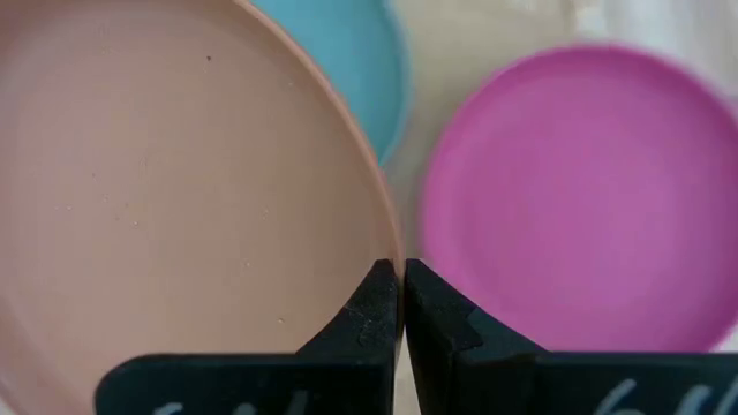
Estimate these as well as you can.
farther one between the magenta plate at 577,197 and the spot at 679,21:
spot at 679,21
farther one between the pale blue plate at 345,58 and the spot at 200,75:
pale blue plate at 345,58
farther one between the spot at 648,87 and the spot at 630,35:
spot at 630,35
